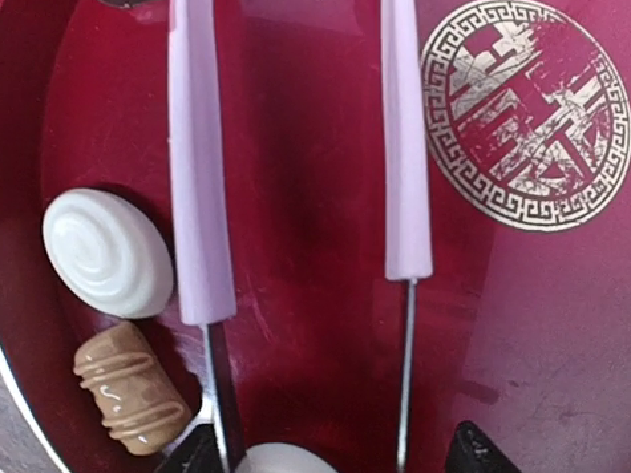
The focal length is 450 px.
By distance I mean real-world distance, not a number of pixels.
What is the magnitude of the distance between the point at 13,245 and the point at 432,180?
0.353 ft

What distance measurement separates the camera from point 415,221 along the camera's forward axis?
0.260 feet

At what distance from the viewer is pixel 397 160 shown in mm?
84

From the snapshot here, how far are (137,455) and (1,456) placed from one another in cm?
5.9

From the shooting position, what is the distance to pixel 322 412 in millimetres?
107

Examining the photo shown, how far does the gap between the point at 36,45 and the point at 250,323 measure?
98 mm

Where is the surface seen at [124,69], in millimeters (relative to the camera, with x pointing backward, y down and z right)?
(-111, -45, -54)

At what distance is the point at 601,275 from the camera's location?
108mm

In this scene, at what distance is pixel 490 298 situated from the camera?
0.108m

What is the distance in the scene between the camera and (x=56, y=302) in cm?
10.4

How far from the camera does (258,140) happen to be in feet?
0.362

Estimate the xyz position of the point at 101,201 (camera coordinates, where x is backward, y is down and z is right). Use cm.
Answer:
(-10.0, -0.8, -5.1)

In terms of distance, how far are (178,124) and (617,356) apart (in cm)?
12.7

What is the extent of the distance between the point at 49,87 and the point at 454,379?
13.8cm

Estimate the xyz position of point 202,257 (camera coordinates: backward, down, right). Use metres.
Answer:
(-0.074, 0.004, -0.019)

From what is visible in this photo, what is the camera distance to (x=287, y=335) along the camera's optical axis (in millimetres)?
108

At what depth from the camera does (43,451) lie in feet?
0.360

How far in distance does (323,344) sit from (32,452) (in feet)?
0.322
